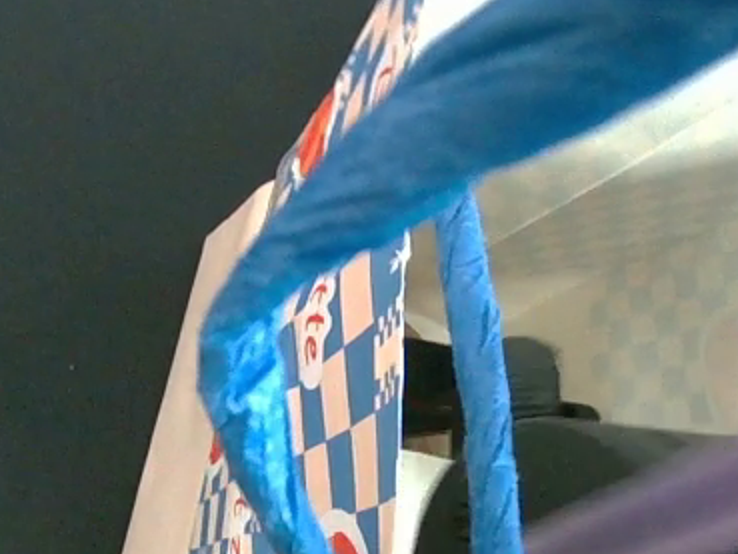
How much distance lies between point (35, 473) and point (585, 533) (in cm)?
26.8

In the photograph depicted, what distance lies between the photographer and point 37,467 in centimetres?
31.3

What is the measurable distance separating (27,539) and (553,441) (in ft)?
0.858

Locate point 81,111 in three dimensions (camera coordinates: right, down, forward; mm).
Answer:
(-133, -76, 370)

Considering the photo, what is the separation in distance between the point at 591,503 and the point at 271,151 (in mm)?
330

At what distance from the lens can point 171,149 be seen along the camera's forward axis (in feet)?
1.265

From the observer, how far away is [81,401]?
12.95 inches

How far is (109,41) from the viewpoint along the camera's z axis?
38.8 cm

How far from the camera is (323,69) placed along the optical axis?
444 mm

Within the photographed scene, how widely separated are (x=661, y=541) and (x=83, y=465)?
0.277 metres

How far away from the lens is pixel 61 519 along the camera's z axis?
12.22 inches

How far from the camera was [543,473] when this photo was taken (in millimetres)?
114

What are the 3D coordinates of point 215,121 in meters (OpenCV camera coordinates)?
(-0.077, -0.077, 0.402)

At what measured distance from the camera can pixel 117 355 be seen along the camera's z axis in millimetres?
343

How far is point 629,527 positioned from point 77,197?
312mm

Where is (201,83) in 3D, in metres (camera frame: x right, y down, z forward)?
(-0.084, -0.096, 0.405)

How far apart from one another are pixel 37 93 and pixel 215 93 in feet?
0.280

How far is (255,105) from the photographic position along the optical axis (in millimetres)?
416
